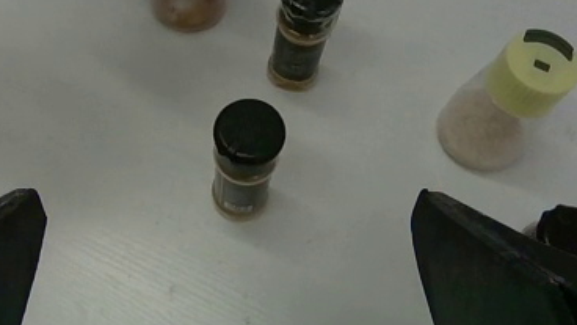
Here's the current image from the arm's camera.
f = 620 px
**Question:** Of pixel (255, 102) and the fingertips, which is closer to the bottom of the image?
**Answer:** the fingertips

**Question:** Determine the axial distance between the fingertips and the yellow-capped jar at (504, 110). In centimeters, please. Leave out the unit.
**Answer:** 17.7

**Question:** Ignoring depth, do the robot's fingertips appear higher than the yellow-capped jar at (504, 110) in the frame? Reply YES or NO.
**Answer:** NO

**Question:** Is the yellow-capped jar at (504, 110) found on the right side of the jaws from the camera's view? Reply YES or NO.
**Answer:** YES

